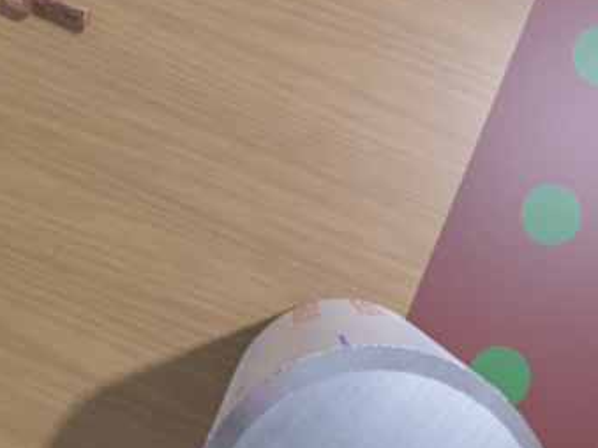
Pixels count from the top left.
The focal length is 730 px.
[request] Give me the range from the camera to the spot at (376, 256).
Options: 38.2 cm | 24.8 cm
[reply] 24.8 cm
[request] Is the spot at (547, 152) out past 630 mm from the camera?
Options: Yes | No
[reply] No
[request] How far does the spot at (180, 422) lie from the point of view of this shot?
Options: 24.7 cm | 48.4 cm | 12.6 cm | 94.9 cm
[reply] 24.7 cm
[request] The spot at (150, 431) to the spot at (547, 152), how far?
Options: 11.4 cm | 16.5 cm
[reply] 16.5 cm
